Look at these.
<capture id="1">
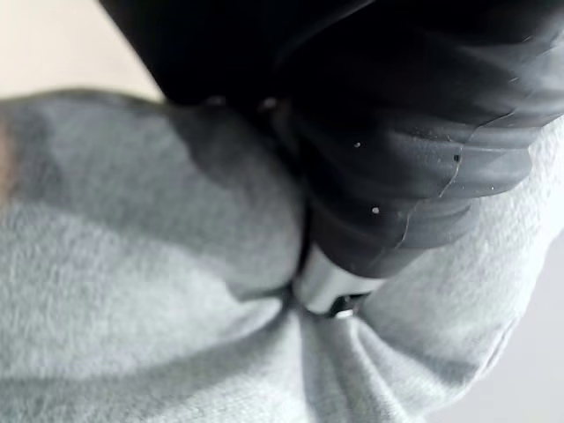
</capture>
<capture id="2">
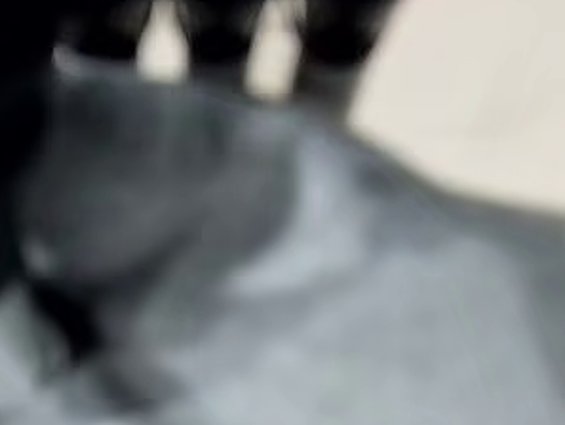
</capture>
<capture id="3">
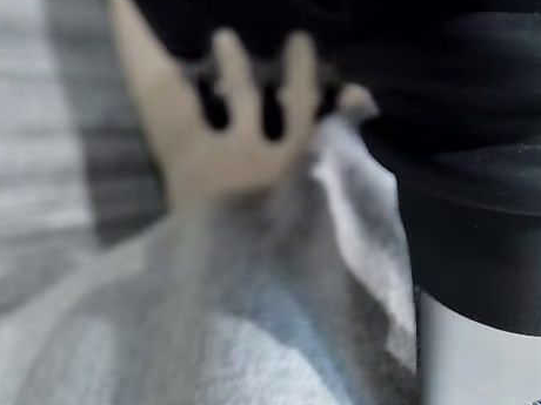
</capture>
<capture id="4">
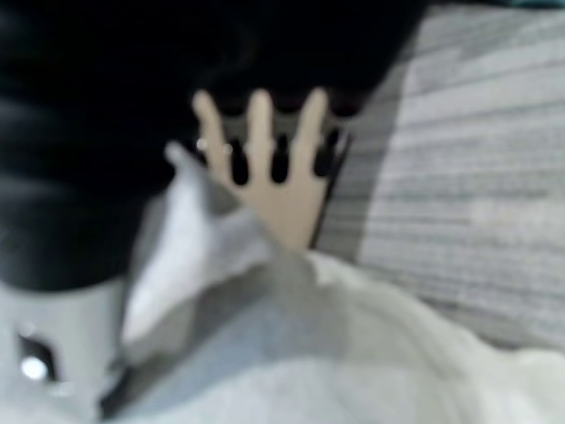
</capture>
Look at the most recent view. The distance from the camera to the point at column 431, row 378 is 11.9 cm.
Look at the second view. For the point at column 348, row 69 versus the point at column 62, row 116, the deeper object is the point at column 348, row 69.
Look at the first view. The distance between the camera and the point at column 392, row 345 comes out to 9.5 cm.
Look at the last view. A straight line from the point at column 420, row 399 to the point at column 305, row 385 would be 4.4 cm long.
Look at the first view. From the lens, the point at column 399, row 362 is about 9.4 cm away.
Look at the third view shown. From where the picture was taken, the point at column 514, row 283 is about 6.6 cm away.
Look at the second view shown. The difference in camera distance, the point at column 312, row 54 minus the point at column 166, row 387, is 2.3 cm.
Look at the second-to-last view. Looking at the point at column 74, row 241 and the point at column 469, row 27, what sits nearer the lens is the point at column 469, row 27.
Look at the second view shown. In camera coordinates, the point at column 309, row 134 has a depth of 9.3 cm.
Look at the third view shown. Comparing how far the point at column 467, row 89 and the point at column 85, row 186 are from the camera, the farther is the point at column 85, row 186.
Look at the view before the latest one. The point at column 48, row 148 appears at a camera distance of 38.4 cm.
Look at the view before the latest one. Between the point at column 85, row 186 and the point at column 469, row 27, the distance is 39.7 cm.
